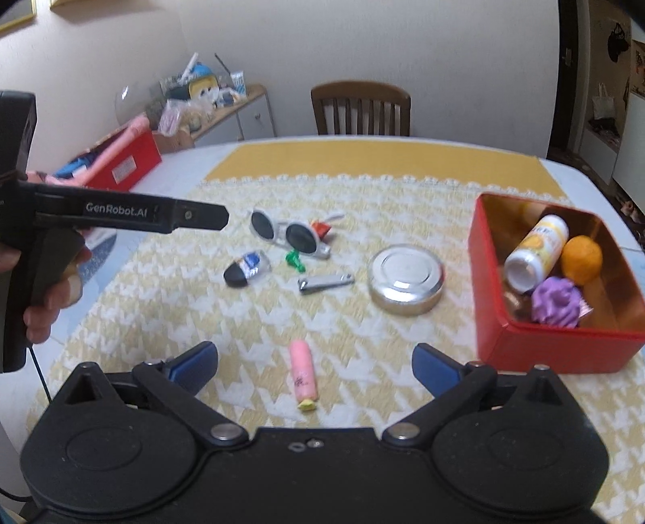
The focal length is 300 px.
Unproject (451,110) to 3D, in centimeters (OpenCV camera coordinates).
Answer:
(56.1, -68.1, 101.4)

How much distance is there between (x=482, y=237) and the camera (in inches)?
9.96

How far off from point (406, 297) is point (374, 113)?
1044 millimetres

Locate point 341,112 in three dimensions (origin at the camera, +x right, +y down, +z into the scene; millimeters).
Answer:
(107, -687, 1134)

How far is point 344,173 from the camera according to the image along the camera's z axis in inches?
18.82

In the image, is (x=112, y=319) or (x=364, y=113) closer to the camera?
(x=112, y=319)

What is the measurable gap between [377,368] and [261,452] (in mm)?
201

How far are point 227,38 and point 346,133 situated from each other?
2.271 ft

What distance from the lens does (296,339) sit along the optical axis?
269 mm

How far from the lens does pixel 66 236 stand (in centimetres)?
14.2

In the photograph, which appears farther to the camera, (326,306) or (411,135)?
(411,135)

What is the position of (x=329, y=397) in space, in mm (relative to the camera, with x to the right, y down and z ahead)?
(11, 97, 225)

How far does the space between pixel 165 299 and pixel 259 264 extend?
0.414 feet

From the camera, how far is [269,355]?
0.260m

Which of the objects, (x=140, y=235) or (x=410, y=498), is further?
(x=140, y=235)

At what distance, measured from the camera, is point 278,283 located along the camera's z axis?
1.057ft

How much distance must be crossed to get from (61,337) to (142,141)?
0.541 meters

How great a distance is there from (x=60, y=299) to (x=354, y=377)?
0.236 meters

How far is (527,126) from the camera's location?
94.0 cm

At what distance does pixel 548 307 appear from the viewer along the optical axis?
195mm

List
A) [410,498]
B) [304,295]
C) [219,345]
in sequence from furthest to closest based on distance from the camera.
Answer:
[304,295] > [219,345] > [410,498]

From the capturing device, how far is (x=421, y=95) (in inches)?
39.62

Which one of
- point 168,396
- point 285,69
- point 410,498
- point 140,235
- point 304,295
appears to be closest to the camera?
point 410,498
